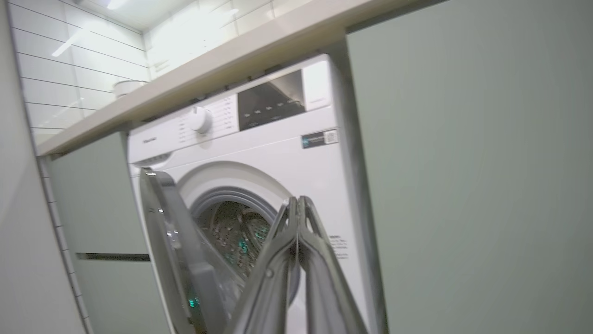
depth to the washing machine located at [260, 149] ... 470mm
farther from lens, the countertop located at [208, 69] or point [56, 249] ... point [56, 249]
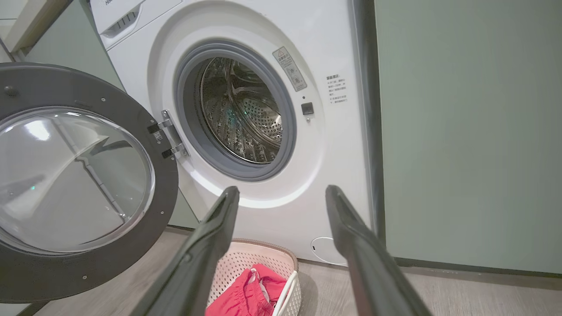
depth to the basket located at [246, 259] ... 676mm
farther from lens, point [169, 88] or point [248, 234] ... point [248, 234]
